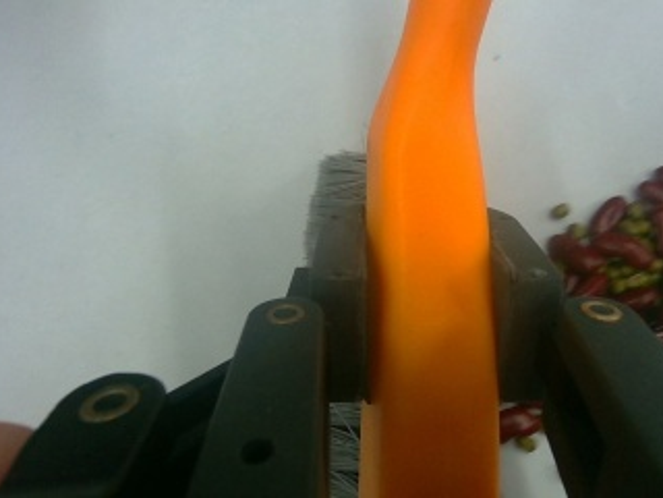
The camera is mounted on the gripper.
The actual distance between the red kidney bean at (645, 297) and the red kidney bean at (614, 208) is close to 0.028 metres.
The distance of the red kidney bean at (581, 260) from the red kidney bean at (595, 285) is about 0.008 metres.
